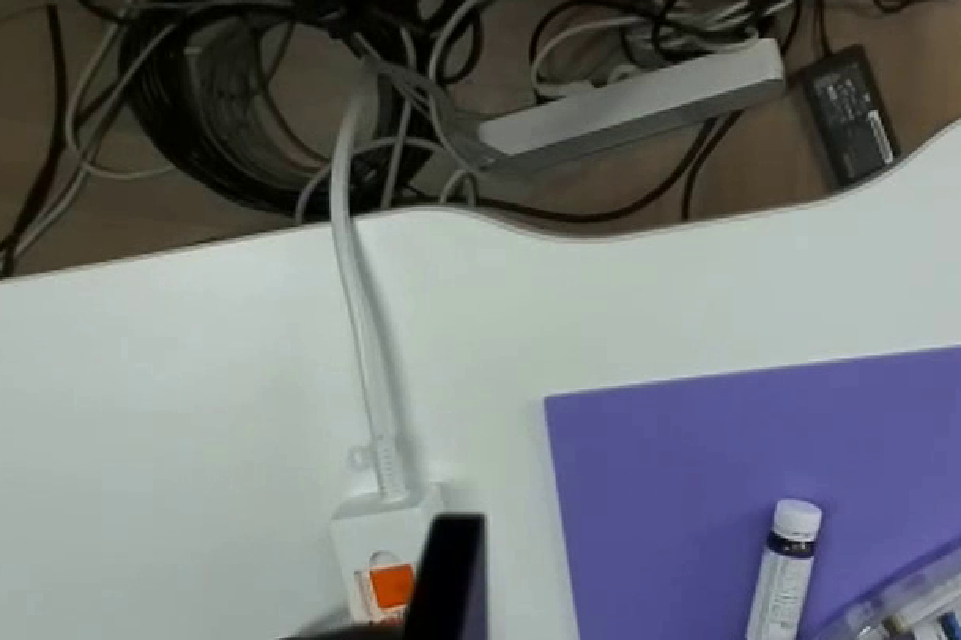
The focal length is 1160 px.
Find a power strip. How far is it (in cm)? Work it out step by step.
Location: (542, 136)
Edge pixels: (496, 151), (784, 64)
Apparent span = √((784 − 496)² + (151 − 64)²) = 301 px
Actual span ≈ 31.1 cm
Distance = focal length × actual span ÷ apparent span = 1160 × 31.1 ÷ 301 = 119.9 cm
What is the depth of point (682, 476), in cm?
57.1
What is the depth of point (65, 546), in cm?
61.3
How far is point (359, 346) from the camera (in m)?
0.56
